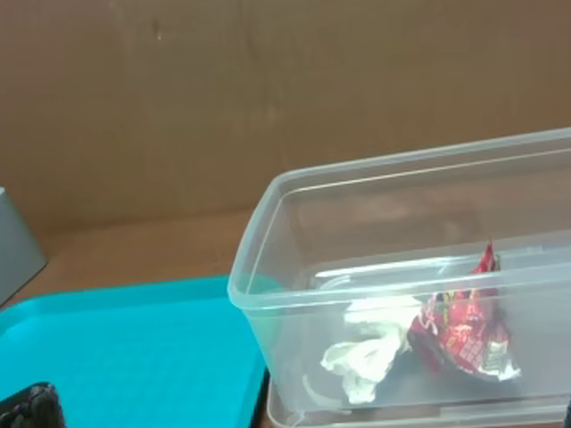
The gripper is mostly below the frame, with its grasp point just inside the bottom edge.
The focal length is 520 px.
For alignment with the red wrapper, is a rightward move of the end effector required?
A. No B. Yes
B

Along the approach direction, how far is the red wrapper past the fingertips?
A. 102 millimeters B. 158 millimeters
B

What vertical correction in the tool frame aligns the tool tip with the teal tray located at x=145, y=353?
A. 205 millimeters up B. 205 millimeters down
B

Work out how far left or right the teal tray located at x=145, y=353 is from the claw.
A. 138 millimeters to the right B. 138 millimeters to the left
B

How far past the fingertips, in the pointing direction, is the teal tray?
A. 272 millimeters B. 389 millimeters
A

